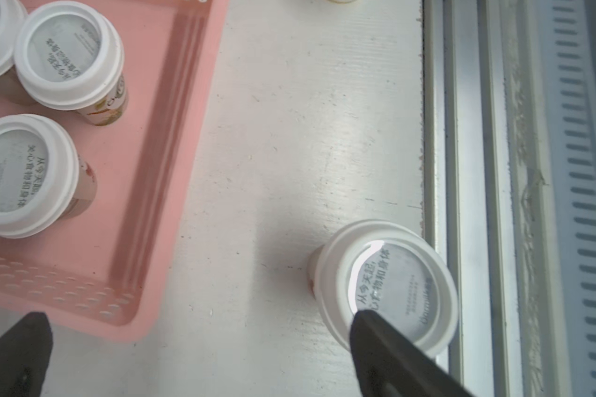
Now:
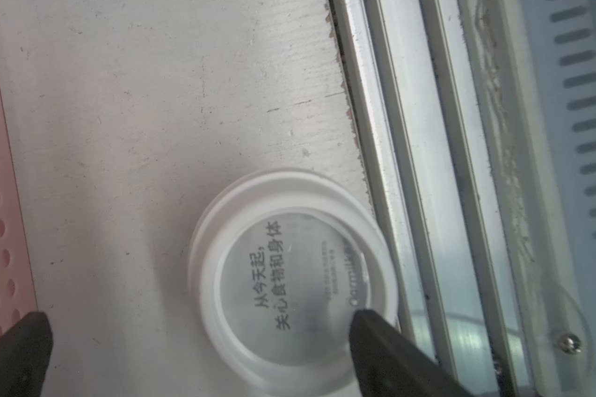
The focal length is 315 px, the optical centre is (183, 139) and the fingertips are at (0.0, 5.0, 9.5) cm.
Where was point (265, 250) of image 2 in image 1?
[375, 265]
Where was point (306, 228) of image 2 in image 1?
[406, 262]
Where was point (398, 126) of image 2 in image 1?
[454, 248]
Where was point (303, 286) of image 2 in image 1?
[392, 298]
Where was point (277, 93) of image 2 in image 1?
[375, 190]
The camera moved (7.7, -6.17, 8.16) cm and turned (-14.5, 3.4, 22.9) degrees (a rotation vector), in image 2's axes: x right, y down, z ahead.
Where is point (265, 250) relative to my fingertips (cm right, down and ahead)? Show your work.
In image 1: (375, 265)
Lens distortion: small
With the camera's turn undone = (375, 265) rotated by (14.5, -3.4, -22.9) degrees = (360, 105)
Parallax in y = 105 - 250 = -145 px
Pixels from centre = 105 - 139 = -34 px
Depth = (focal length · move down - pixels from centre · move ahead) / parallax = (315 · (-6.17) - (-34) · 8.16) / (-145) = (-1943.55 - (-277.44)) / (-145) = -1666.11 / (-145) = 11.5 cm
Right of the camera ≈ 2.9 cm
Down from the camera ≈ 3.8 cm
From the fingertips = (right, down, depth) - fingertips = (2.9, 3.8, 11.5) - (0.0, 5.0, 9.5) = (2.9, -1.2, 2.0) cm
Between the fingers? no
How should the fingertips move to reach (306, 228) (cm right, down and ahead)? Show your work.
In image 1: (406, 262)
Lens distortion: small
With the camera's turn undone = (406, 262) rotated by (14.5, -3.4, -22.9) degrees = (386, 91)
Parallax in y = 91 - 228 = -137 px
Pixels from centre = 91 - 139 = -48 px
Depth = (focal length · move down - pixels from centre · move ahead) / parallax = (315 · (-6.17) - (-48) · 8.16) / (-137) = (-1943.55 - (-391.68)) / (-137) = -1551.87 / (-137) = 11.3 cm
Right of the camera ≈ 4.4 cm
Down from the camera ≈ 3.0 cm
From the fingertips = (right, down, depth) - fingertips = (4.4, 3.0, 11.3) - (0.0, 5.0, 9.5) = (4.4, -2.0, 1.8) cm
Between the fingers? no
